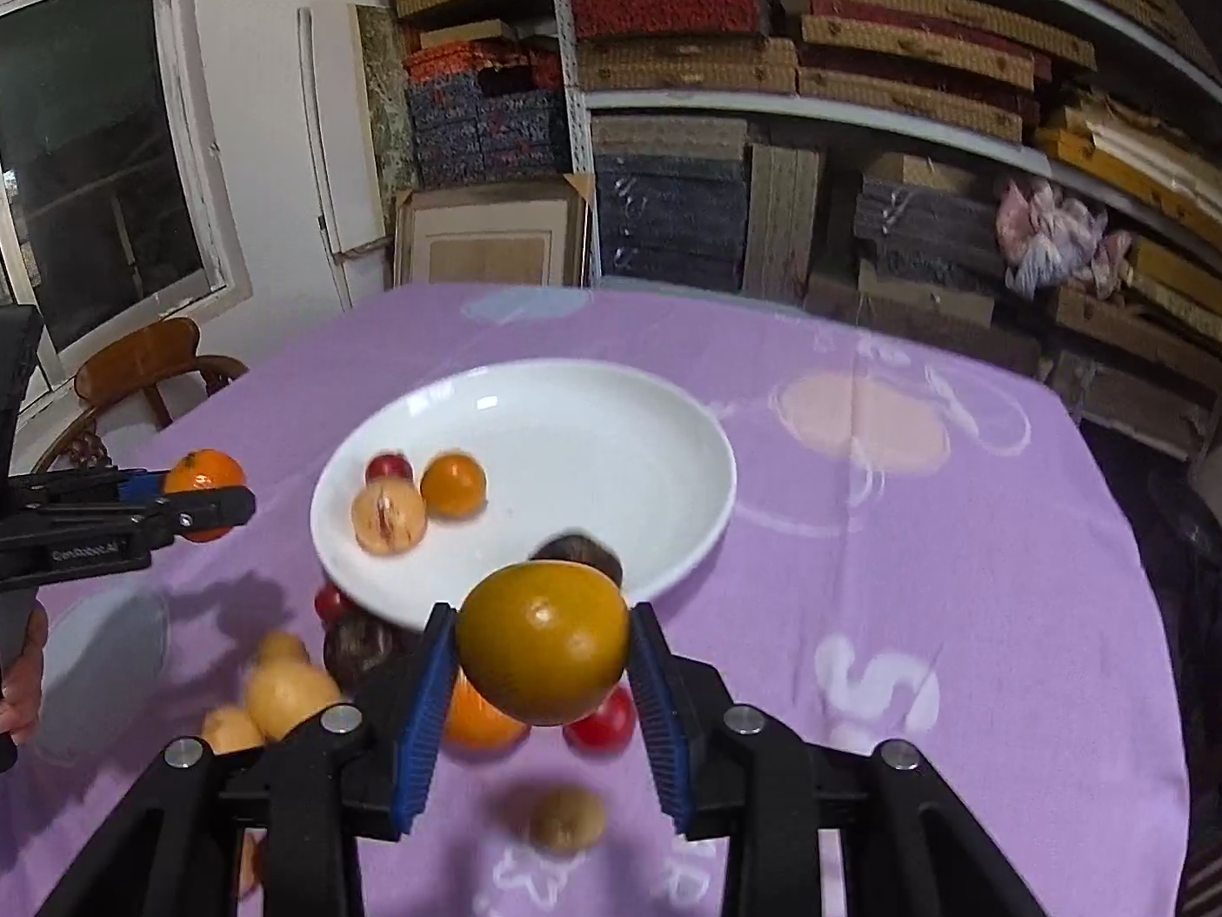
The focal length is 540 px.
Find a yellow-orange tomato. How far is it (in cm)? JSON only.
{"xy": [454, 481], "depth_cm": 31.4}
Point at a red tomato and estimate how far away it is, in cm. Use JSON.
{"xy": [599, 732], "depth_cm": 20.3}
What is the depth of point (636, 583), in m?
0.26
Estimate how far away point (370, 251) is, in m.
1.53
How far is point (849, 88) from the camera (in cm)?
75.6
